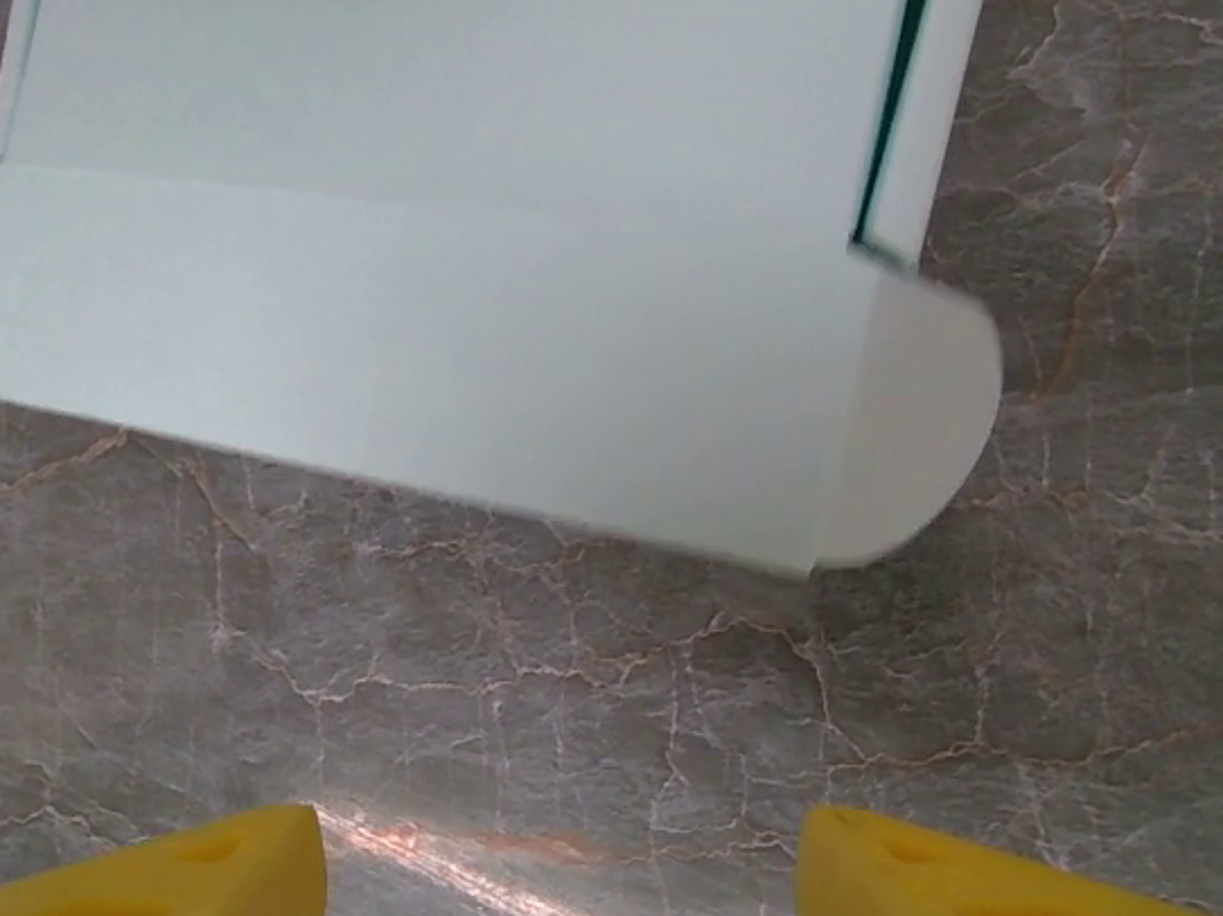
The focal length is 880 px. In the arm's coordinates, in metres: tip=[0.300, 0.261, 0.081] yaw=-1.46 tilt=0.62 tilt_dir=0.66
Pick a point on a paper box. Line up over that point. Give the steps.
Paper box: at (556, 249)
Going straight down, the gripper lands at: (686, 739)
Gap right in the picture ~ -0.009 m
Gap up in the picture ~ 0.073 m
Picture right, in the arm's axes = (cos(yaw), sin(yaw)) = (cos(-1.46), sin(-1.46)) = (0.111, -0.994)
Picture up, in the arm's axes = (-sin(yaw), cos(yaw)) = (0.994, 0.111)
Move = gap right * picture right + gap up * picture up = -0.009 * (0.111, -0.994) + 0.073 * (0.994, 0.111) = (0.072, 0.017) m
Goal = tip + move = (0.300, 0.261) + (0.072, 0.017) = (0.372, 0.278) m
Length of the move = sqrt(0.072**2 + 0.017**2) = 0.074 m
Already lined up (within 0.02 m)? 0.074 >= 0.02, so no
